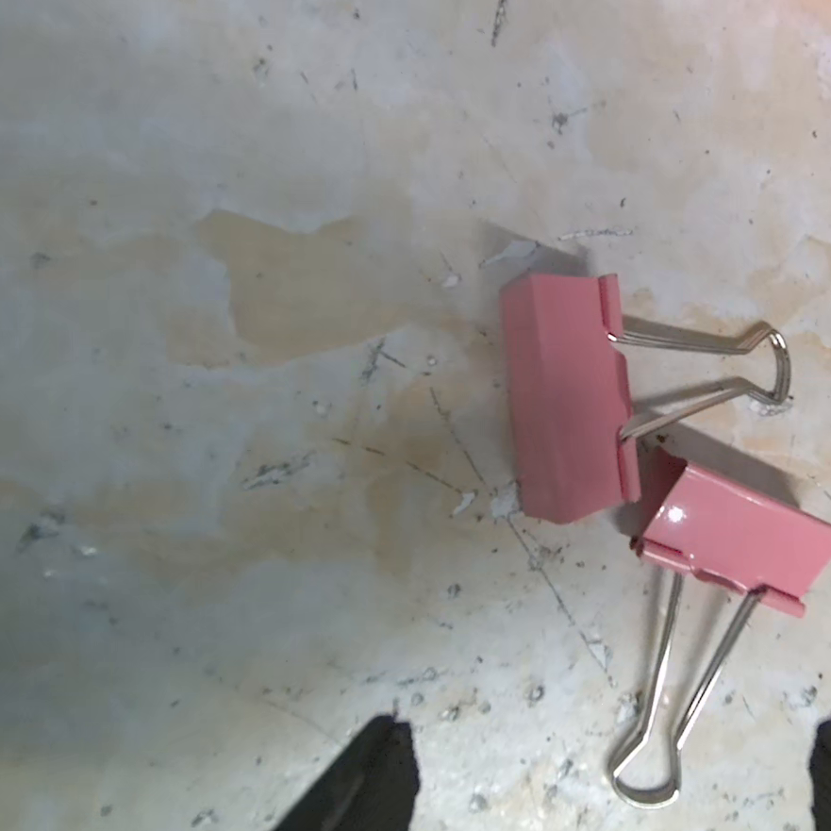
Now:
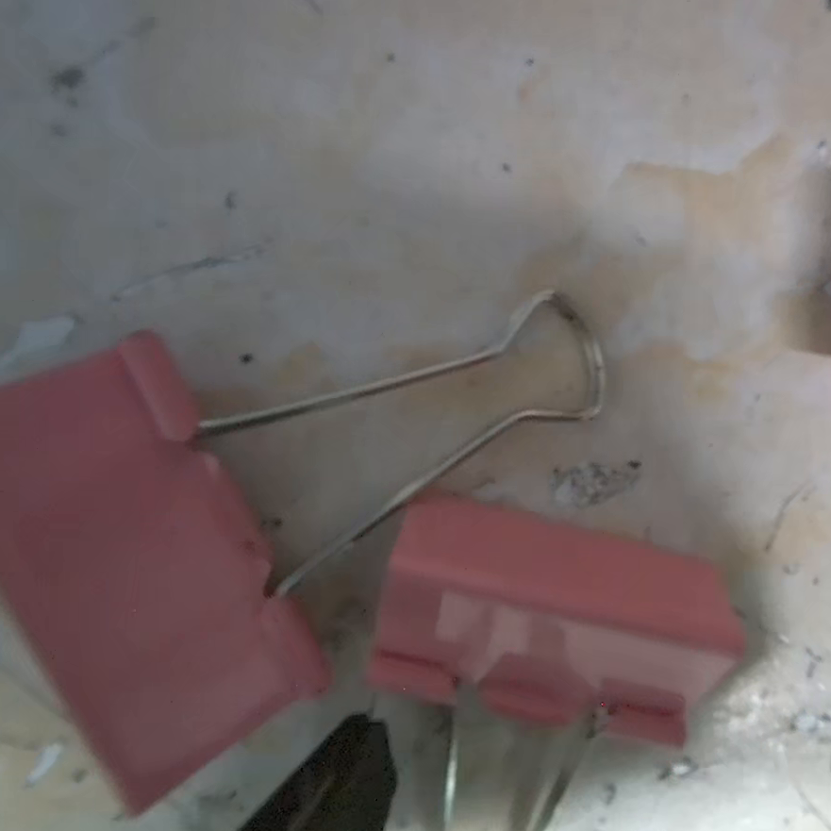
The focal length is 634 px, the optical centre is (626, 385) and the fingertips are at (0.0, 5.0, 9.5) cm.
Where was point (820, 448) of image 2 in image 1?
out of view
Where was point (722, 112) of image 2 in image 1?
out of view
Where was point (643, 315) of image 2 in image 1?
[803, 316]
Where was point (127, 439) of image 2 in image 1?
[592, 329]
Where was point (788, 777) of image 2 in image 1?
out of view
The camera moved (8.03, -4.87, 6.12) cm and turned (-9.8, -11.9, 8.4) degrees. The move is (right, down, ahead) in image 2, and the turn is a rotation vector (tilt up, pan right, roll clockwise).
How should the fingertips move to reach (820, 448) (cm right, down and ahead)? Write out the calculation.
Match in image 1: out of view, so can't triangulate
Depth ≈ 11.1 cm
Right of the camera = (x − centre x) × depth / focal length = (820 − 626) × 11.1 / 634 = 3.4 cm
Down from the camera = (y − centre y) × depth / focal length = (448 − 385) × 11.1 / 634 = 1.1 cm
From the fingertips = (right, down, depth) − fingertips = (3.4, 1.1, 11.1) − (0.0, 5.0, 9.5) = (3.4, -3.9, 1.6) cm
Is that point where the fingertips would close? no
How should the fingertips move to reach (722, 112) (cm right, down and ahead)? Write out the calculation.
Match in image 1: out of view, so can't triangulate
Depth ≈ 10.3 cm
Right of the camera ≈ 1.6 cm
Down from the camera ≈ -4.2 cm
From the fingertips = (right, down, depth) − fingertips = (1.6, -4.2, 10.3) − (0.0, 5.0, 9.5) = (1.6, -9.2, 0.8) cm
Is that point where the fingertips would close? no
